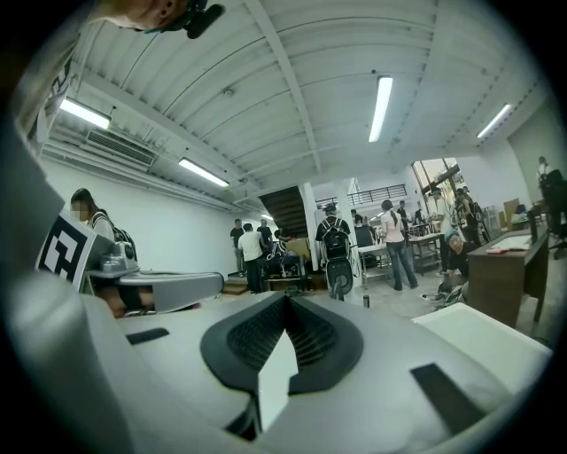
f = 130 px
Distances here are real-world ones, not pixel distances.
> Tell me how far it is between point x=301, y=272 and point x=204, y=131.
303.0 centimeters
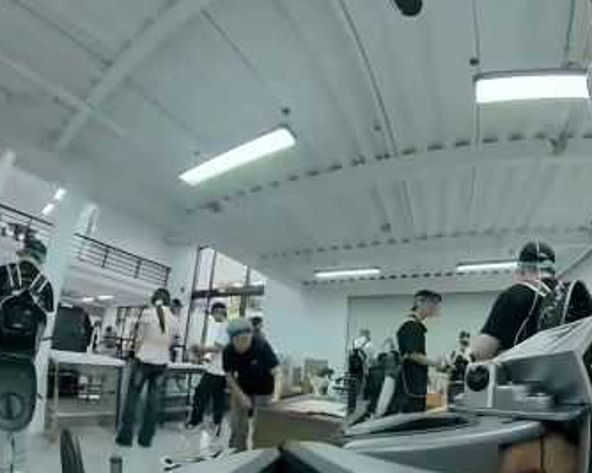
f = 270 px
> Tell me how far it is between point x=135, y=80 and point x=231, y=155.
95.5 centimeters
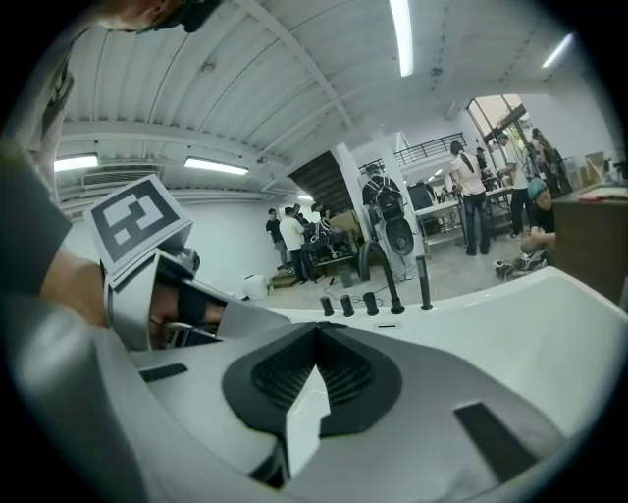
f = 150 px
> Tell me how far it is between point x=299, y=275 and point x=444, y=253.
289.5 centimeters
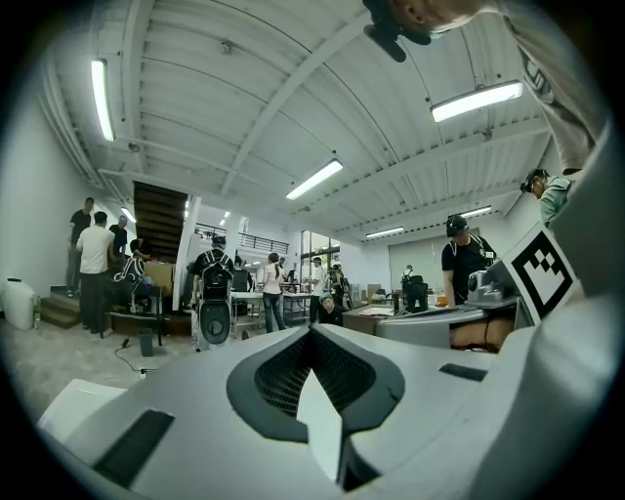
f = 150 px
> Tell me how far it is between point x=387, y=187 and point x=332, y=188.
109.8 centimeters
